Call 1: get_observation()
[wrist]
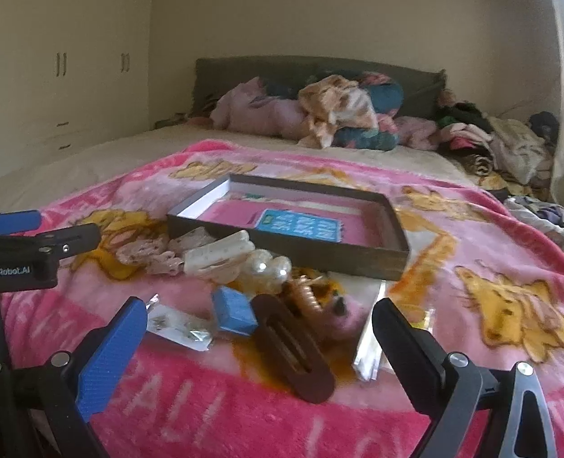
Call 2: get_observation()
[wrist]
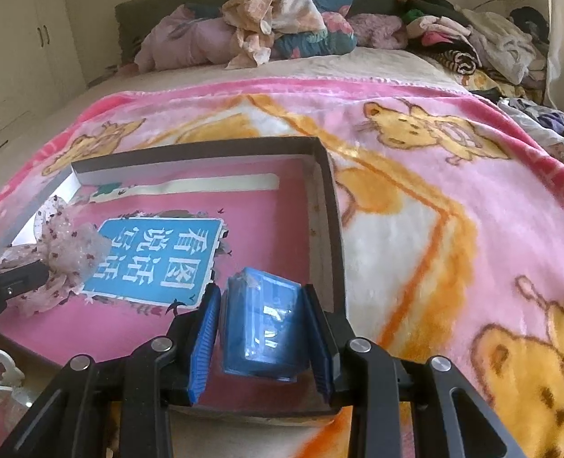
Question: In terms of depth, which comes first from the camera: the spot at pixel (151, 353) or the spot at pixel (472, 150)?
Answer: The spot at pixel (151, 353).

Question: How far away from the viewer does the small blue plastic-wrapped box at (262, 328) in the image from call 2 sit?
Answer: Depth: 0.096m.

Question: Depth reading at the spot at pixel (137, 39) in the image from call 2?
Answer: Close to 1.528m.

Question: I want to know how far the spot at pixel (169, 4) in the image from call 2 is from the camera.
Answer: Estimated at 1.374m.

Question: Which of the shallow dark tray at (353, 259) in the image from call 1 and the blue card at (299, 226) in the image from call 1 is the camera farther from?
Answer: The blue card is more distant.

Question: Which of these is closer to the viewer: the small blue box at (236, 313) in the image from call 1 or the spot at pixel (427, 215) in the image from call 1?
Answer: The small blue box at (236, 313) in the image from call 1, it seems.

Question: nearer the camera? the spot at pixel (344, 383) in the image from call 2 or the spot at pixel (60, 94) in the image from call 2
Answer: The spot at pixel (344, 383) in the image from call 2 is closer to the camera.

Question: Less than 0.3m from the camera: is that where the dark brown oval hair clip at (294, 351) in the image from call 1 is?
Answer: yes

